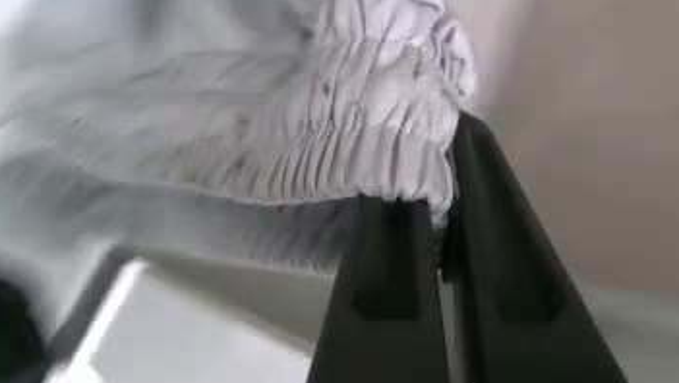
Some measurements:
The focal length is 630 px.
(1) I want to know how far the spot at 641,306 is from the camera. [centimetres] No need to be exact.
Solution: 91 centimetres
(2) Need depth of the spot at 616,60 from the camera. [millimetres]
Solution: 1097 millimetres
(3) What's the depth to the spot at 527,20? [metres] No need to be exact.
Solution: 1.27 metres
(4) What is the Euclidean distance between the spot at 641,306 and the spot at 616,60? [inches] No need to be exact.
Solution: 18 inches
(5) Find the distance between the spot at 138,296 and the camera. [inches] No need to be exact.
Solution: 30 inches
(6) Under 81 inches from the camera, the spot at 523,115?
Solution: yes
